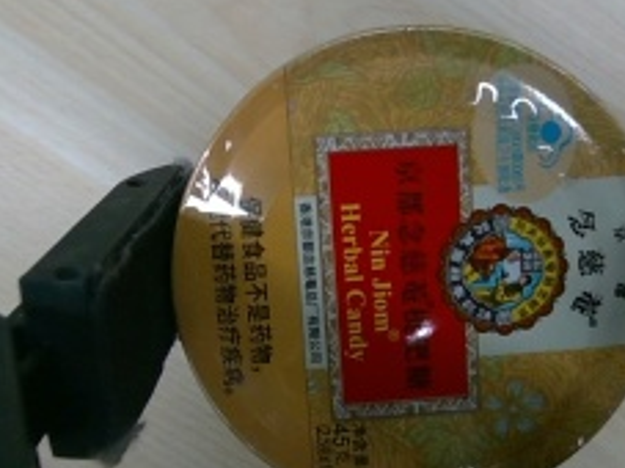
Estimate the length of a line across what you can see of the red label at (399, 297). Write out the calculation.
Actual span ~ 3.1 cm
Endpoints: (394, 150), (404, 400)
Span in pixels = sqrt((404 - 394)**2 + (400 - 150)**2) = 250 px
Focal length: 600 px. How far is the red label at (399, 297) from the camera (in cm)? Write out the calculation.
Depth = focal length * actual span / span in pixels = 600 * 3.1 / 250 = 7.4 cm
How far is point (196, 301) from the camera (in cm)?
7.1
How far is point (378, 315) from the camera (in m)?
0.072
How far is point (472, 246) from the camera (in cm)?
7.1
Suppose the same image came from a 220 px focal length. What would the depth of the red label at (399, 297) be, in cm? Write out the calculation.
Depth = focal length * actual span / span in pixels = 220 * 3.1 / 250 = 2.7 cm
